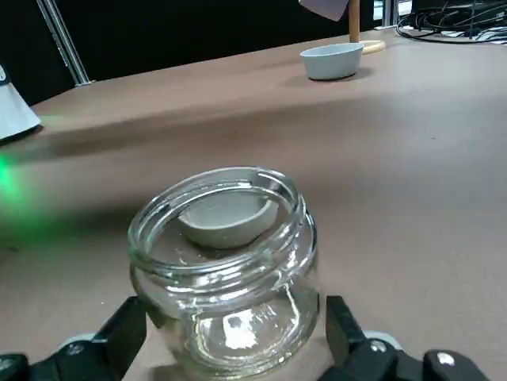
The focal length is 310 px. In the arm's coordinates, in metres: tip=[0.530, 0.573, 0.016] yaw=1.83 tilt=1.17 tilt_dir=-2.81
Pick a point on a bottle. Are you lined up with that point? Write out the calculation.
Bottle: at (224, 275)
Where the gripper would land if lowered vertically: (243, 320)
Gap right in the picture ≈ 0.005 m, after correcting for the viewing angle (in raw pixels, the point is left of the landing spot)
Gap up in the picture ≈ -0.024 m, after correcting for the viewing angle (in raw pixels, the point is above the landing spot)
Picture right, in the arm's axes = (cos(yaw), sin(yaw)) = (cos(1.83), sin(1.83)) = (-0.256, 0.967)
Picture up, in the arm's axes = (-sin(yaw), cos(yaw)) = (-0.967, -0.256)
Move = gap right × picture right + gap up × picture up = 0.005 × (-0.256, 0.967) + (-0.024) × (-0.967, -0.256) = (0.022, 0.011) m
New position = tip + move = (0.530, 0.573) + (0.022, 0.011) = (0.552, 0.584) m
Length of the move = √(0.022² + 0.011²) = 0.025 m
Lined up (within 0.02 m)? 0.025 ≥ 0.02, so no
